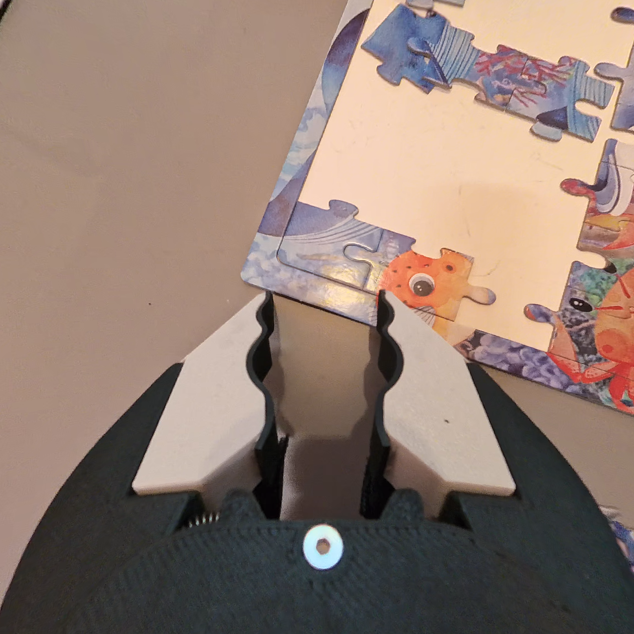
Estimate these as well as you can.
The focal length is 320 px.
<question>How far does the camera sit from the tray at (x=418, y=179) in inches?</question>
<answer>6.5 inches.</answer>
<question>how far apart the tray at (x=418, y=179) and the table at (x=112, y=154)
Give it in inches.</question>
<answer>6.6 inches.</answer>
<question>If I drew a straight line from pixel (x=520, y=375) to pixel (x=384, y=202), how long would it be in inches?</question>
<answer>4.2 inches.</answer>
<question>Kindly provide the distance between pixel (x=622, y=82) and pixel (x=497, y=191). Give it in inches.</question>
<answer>3.6 inches.</answer>
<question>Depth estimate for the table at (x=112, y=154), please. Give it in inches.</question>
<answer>7.1 inches.</answer>
